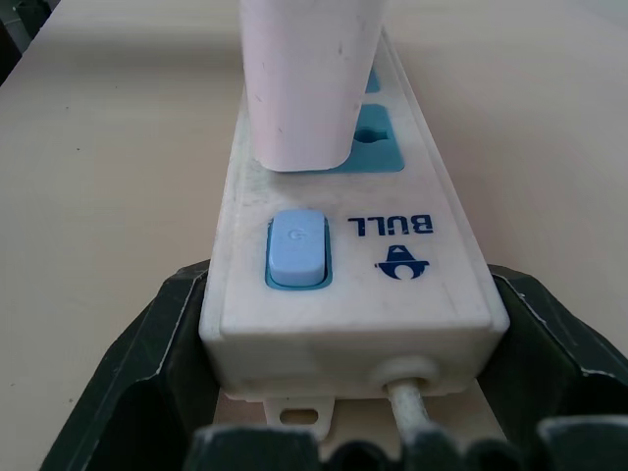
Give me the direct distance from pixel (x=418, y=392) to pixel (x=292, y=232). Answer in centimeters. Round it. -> 4cm
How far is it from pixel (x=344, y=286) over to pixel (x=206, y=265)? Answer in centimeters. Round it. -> 3cm
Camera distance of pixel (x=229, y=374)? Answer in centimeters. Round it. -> 7cm
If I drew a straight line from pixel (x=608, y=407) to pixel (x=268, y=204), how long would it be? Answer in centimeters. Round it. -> 7cm
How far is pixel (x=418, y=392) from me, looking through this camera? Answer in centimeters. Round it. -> 8cm
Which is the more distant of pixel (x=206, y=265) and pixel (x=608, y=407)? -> pixel (x=206, y=265)
